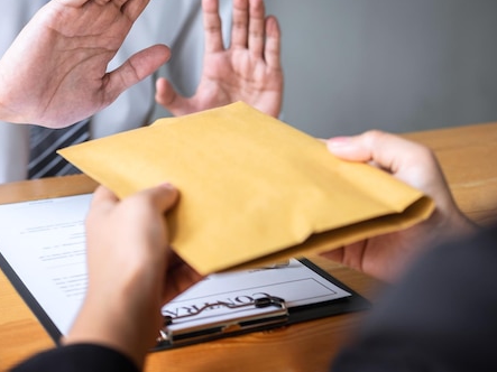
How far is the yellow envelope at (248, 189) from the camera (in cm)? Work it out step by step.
Endpoints: (61, 151), (433, 207)
Real size ≈ 27.5 cm
Size in the image = √((433 - 61)² + (207 - 151)²) = 376 px
Focal length ≈ 790 px
Distance from the camera = focal length · real size / size in the image = 790 · 27.5 / 376 = 57.8 cm
